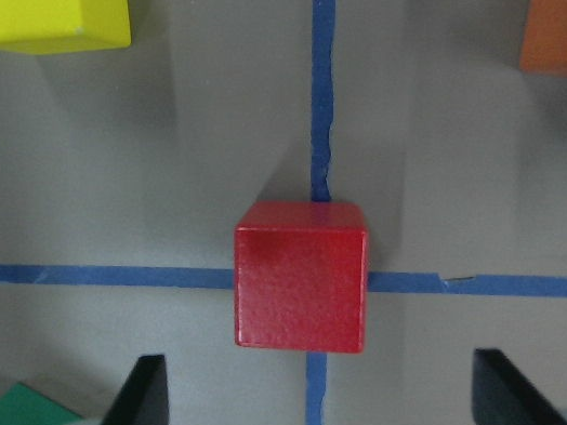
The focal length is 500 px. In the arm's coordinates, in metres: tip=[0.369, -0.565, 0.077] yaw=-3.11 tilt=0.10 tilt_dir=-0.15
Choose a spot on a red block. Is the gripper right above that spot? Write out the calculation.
Red block: at (300, 251)
Where the gripper would land: (318, 328)
Error right in the picture ≈ -0.006 m
Error up in the picture ≈ 0.029 m
Picture right, in the arm's axes = (cos(yaw), sin(yaw)) = (cos(-3.11), sin(-3.11)) = (-1.000, -0.032)
Picture up, in the arm's axes = (-sin(yaw), cos(yaw)) = (0.032, -1.000)
Move = error right × picture right + error up × picture up = -0.006 × (-1.000, -0.032) + 0.029 × (0.032, -1.000) = (0.007, -0.029) m
Goal = tip + move = (0.369, -0.565) + (0.007, -0.029) = (0.376, -0.594) m
Distance to move = √(0.007² + (-0.029)²) = 0.030 m
Lined up (within 0.02 m)? 0.030 ≥ 0.02, so no
